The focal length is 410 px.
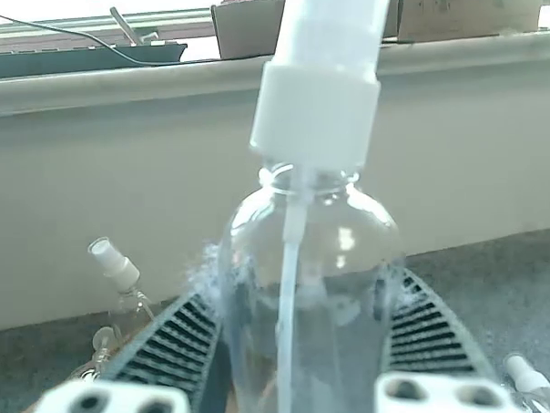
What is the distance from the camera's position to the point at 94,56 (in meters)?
0.378

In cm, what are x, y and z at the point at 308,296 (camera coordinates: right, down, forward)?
(0.7, 2.0, 9.2)

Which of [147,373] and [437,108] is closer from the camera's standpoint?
[147,373]

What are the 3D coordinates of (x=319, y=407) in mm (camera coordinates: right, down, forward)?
(11, 49, 101)

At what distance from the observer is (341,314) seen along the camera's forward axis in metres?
0.094

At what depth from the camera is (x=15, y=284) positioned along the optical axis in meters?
0.462

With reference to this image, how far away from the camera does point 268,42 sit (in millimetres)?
400

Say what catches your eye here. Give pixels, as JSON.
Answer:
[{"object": "clear bottle", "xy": [302, 299]}]

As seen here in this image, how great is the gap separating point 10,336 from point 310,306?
518 millimetres

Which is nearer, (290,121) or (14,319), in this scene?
(290,121)

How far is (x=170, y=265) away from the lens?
0.488m

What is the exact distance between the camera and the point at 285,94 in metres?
0.082

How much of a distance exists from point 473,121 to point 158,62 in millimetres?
366

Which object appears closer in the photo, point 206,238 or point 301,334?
point 301,334

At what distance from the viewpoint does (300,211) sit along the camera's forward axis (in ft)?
0.290

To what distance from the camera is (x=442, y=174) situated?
514 mm

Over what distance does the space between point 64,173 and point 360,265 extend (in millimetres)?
420
